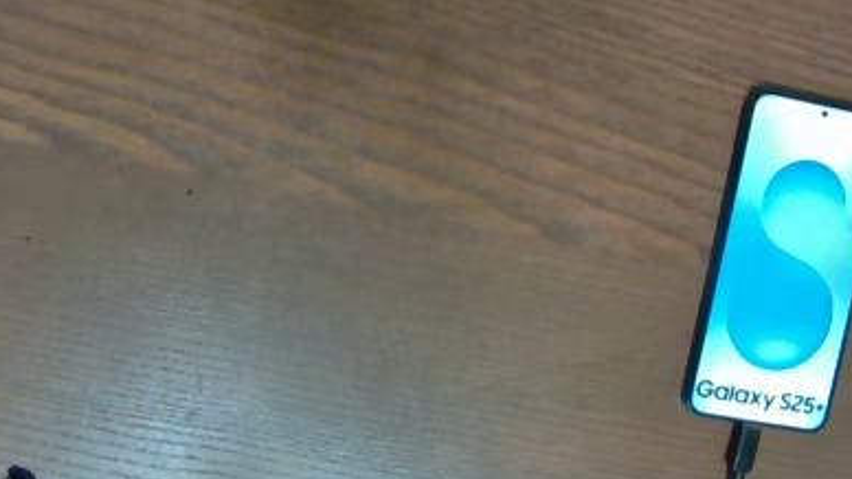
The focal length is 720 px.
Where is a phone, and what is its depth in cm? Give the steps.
Pixel: (804, 185)
Opposite edges: (753, 421), (823, 97)
Size in pixels = sqrt((823 - 753)^2 + (421 - 97)^2) = 331 px
True size ≈ 15.8 cm
Distance from the camera = focal length * true size / size in pixels = 720 * 15.8 / 331 = 34.4 cm
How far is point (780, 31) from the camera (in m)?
0.34
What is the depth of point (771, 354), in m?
0.34
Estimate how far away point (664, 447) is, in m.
0.35
